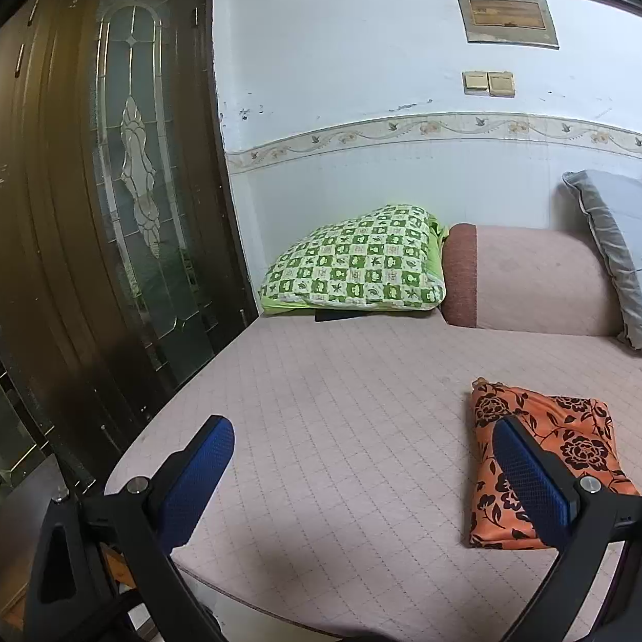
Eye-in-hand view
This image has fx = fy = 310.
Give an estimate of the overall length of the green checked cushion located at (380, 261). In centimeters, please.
48.2 cm

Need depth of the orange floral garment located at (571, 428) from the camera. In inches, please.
15.0 in

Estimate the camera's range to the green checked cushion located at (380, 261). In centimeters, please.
79.3 cm

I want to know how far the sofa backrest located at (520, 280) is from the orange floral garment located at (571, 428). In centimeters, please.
45.0 cm

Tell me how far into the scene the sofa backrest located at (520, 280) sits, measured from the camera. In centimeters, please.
72.7 cm

